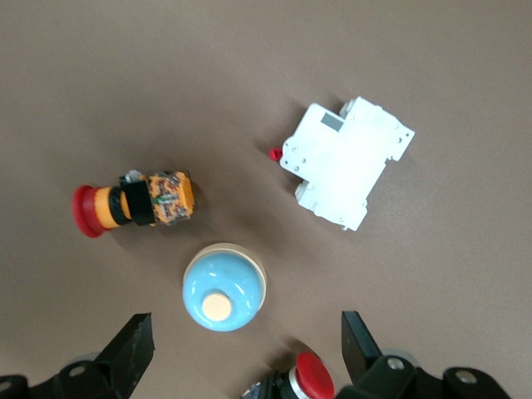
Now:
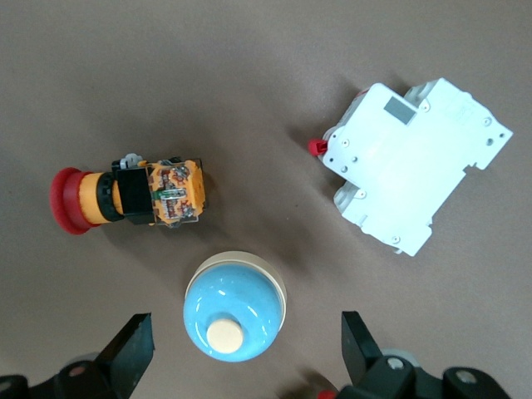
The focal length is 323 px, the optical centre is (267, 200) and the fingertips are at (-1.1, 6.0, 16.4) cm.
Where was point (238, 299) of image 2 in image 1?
[226, 277]
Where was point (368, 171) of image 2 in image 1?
[315, 168]
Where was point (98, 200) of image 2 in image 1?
[110, 208]
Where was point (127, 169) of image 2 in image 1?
[132, 183]
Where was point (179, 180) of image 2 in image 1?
[172, 187]
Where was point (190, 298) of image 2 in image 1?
[187, 282]
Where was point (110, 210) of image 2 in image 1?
[120, 216]
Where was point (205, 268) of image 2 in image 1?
[198, 257]
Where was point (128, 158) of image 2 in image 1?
[131, 174]
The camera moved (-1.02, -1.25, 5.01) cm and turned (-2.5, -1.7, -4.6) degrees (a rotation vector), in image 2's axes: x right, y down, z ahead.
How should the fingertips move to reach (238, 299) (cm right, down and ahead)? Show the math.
In image 1: (226, 277)
Lens distortion: small
Corrected for the turn = (226, 277) rotated by (2.5, 1.7, 4.6) degrees = (231, 259)
Disparity in y = 259 - 299 = -40 px
Pixels from centre = 259 - 200 = 59 px
Depth = (focal length * move down - pixels from centre * move ahead) / disparity = (323 * (-1.25) - 59 * 5.01) / (-40) = (-403.75 - 295.59) / (-40) = -699.34 / (-40) = 17.5 cm
Right of the camera = (x - centre x) * depth / focal length = (238 - 267) * 17.5 / 323 = -1.6 cm
Down from the camera = (y - centre y) * depth / focal length = (299 - 200) * 17.5 / 323 = 5.4 cm
From the fingertips = (right, down, depth) - fingertips = (-1.6, 5.4, 17.5) - (-1.1, 6.0, 16.4) = (-0.5, -0.6, 1.1) cm
Is that point where the fingertips would close? maybe
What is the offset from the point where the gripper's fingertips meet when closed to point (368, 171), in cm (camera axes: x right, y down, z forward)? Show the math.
In image 1: (315, 168)
Lens distortion: small
Corrected for the turn = (315, 168) rotated by (2.5, 1.7, 4.6) degrees = (328, 158)
Disparity in x = 328 - 368 = -40 px
Pixels from centre = 328 - 267 = 61 px
Depth = (focal length * move right - pixels from centre * move ahead) / disparity = (323 * (-1.02) - 61 * 5.01) / (-40) = (-329.46 - 305.61) / (-40) = -635.07 / (-40) = 15.9 cm
Right of the camera = (x - centre x) * depth / focal length = (368 - 267) * 15.9 / 323 = 5.0 cm
Down from the camera = (y - centre y) * depth / focal length = (171 - 200) * 15.9 / 323 = -1.4 cm
From the fingertips = (right, down, depth) - fingertips = (5.0, -1.4, 15.9) - (-1.1, 6.0, 16.4) = (6.1, -7.4, -0.5) cm
Is that point where the fingertips would close? no
